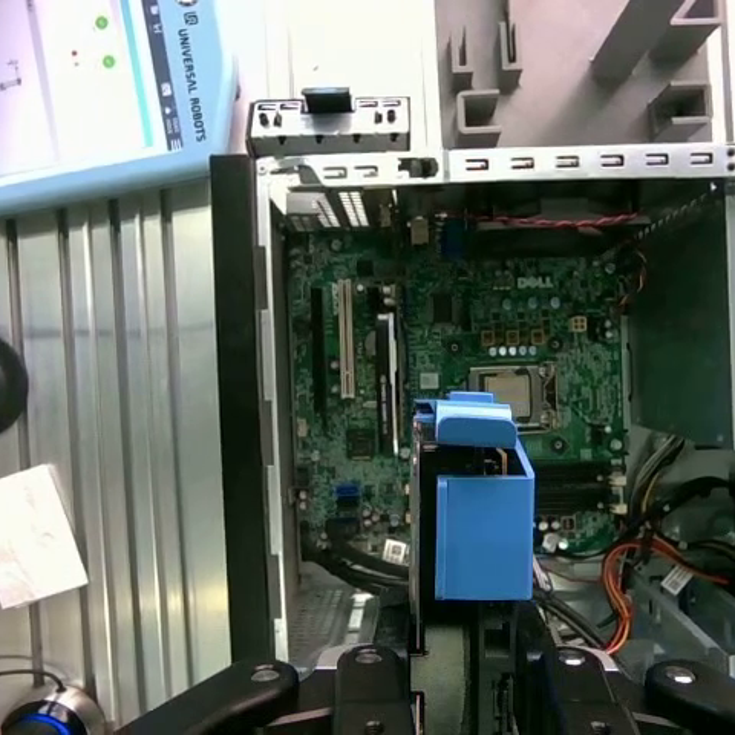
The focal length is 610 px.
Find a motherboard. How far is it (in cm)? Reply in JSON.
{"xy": [400, 320], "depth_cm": 39.0}
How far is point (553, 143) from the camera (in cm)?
45.7
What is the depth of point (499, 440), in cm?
12.7
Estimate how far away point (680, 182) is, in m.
0.304
